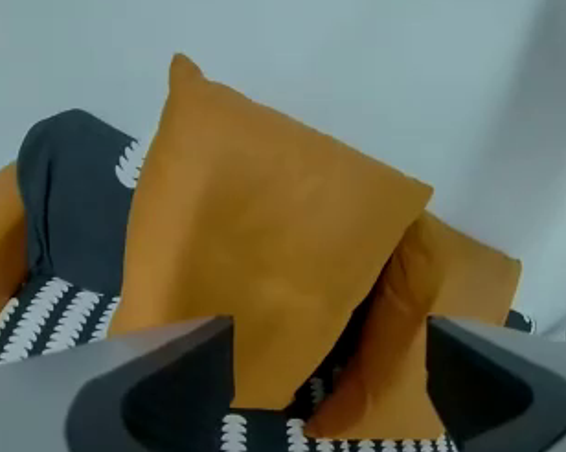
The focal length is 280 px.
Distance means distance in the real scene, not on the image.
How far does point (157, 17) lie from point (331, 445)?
0.812 metres

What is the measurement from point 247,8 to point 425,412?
808 mm

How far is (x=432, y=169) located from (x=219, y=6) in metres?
0.446

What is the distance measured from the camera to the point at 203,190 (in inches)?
11.97

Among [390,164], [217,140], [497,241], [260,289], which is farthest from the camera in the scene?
[497,241]

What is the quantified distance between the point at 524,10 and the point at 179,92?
20.74 inches

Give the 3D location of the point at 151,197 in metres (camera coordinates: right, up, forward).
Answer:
(-0.148, 0.029, 0.305)

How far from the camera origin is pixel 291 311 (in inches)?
14.69

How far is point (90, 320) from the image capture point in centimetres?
47.2

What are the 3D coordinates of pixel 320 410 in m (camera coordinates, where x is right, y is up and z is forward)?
(0.064, -0.377, 0.519)

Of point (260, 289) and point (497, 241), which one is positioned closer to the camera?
point (260, 289)

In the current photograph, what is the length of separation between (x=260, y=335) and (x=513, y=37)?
0.602m

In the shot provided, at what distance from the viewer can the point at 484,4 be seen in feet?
0.869

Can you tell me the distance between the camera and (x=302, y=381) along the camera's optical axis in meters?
0.461

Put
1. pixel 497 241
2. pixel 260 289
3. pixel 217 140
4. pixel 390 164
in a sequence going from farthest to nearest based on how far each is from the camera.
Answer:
pixel 497 241, pixel 390 164, pixel 260 289, pixel 217 140

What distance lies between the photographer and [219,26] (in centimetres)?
33.6

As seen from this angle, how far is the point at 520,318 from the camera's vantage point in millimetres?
749

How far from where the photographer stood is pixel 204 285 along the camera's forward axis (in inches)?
13.21

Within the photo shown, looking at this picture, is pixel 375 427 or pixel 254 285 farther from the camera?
pixel 375 427

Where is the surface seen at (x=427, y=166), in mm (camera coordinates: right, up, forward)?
(262, 106, 453)

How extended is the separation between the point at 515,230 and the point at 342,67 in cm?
57.1

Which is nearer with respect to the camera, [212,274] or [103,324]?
[212,274]

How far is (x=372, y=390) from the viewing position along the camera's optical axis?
47.2 centimetres
